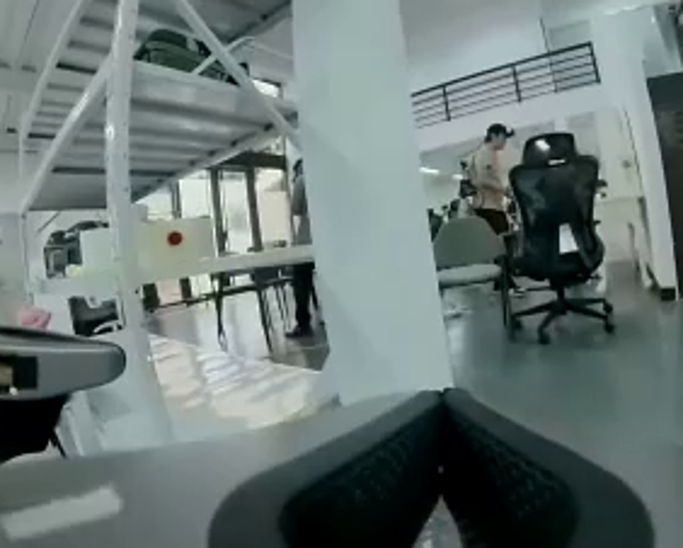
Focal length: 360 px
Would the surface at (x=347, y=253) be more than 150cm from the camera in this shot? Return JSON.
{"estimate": false}
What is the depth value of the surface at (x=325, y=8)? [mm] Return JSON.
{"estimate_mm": 832}
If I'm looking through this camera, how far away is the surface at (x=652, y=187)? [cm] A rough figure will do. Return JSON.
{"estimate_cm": 180}
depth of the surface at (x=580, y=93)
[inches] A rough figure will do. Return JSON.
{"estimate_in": 182}
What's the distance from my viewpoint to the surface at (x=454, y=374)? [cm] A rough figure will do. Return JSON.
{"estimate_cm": 180}
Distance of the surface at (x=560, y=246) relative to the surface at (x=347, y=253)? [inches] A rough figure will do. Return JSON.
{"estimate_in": 55}
